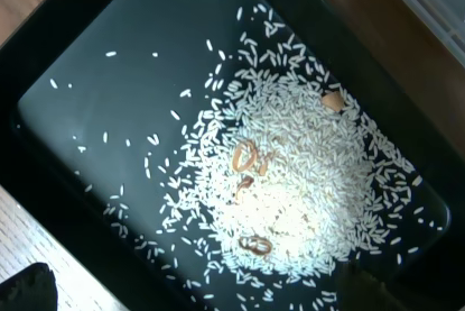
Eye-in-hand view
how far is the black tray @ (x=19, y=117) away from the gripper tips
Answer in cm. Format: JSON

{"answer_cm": 18.1}

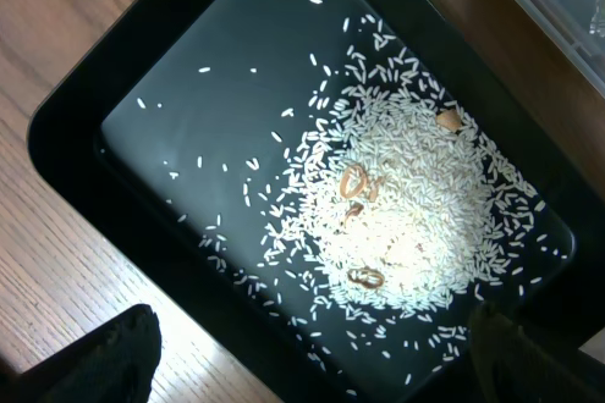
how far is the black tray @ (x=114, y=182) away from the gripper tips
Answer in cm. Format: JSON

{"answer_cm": 17.5}

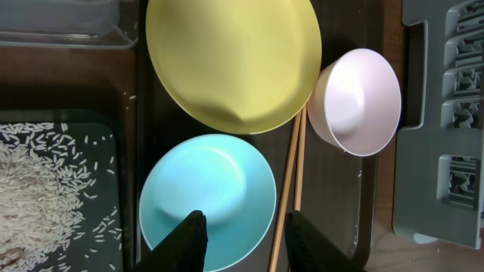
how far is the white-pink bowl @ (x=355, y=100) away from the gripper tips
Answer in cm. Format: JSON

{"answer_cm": 28.0}

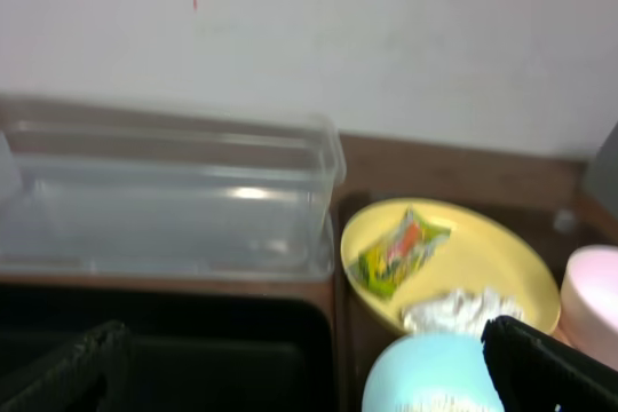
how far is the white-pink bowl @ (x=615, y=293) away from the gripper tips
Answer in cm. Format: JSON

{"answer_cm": 34.8}

